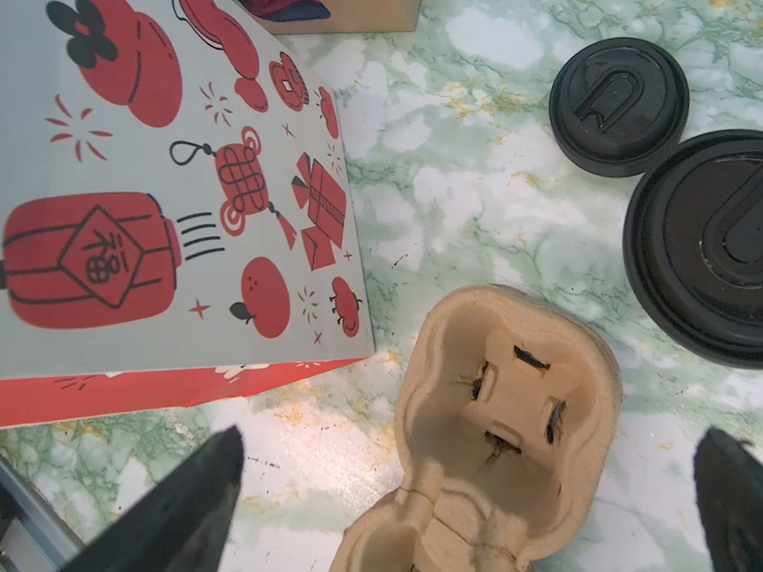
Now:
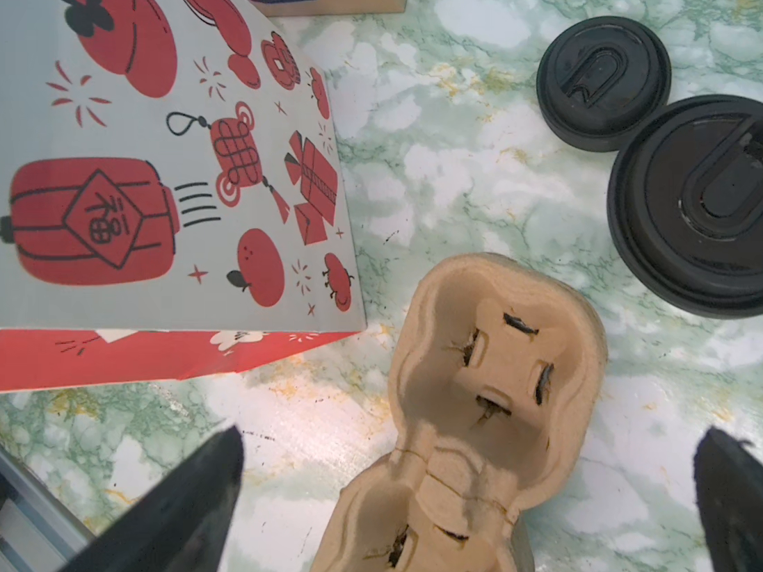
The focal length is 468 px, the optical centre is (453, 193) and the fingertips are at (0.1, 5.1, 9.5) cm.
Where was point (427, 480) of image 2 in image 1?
[433, 523]
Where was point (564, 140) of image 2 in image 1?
[577, 164]
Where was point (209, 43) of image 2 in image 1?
[216, 68]
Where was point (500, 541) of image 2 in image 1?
out of view
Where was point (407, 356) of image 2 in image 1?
[413, 392]
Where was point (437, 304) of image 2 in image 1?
[446, 338]
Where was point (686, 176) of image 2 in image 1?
[707, 217]
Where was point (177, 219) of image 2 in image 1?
[178, 252]
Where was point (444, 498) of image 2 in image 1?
[450, 544]
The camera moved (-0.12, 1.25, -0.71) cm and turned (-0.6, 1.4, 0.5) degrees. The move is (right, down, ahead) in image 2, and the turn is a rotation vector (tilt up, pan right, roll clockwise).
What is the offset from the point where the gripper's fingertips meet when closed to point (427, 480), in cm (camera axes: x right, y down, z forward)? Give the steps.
In image 1: (433, 523)
Lens distortion: small
Corrected for the turn = (433, 523) rotated by (0.6, -1.4, -0.5) degrees = (425, 516)
Shift in y = 516 - 480 = 36 px
Pixels from centre = 516 - 193 = 323 px
Depth = (focal length × move down - pixels from centre × move ahead) / shift = (468 × 1.25 - 323 × (-0.71)) / 36 = (585 - (-229.33)) / 36 = 814.33 / 36 = 22.6 cm
Right of the camera ≈ -1.3 cm
Down from the camera ≈ 13.0 cm
Offset = (right, down, depth) - fingertips = (-1.3, 13.0, 22.6) - (0.1, 5.1, 9.5) = (-1.4, 7.9, 13.1) cm
Is that point where the fingertips would close? no
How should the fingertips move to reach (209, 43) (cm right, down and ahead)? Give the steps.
In image 1: (216, 68)
Lens distortion: small
Corrected for the turn = (216, 68) rotated by (0.6, -1.4, -0.5) degrees = (200, 63)
Shift in y = 63 - 43 = 20 px
Pixels from centre = 63 - 193 = -130 px
Depth = (focal length × move down - pixels from centre × move ahead) / shift = (468 × 1.25 - (-130) × (-0.71)) / 20 = (585 - 92.3) / 20 = 492.7 / 20 = 24.6 cm
Right of the camera ≈ -12.9 cm
Down from the camera ≈ -7.4 cm
Offset = (right, down, depth) - fingertips = (-12.9, -7.4, 24.6) - (0.1, 5.1, 9.5) = (-13.0, -12.5, 15.1) cm
Is that point where the fingertips would close? no
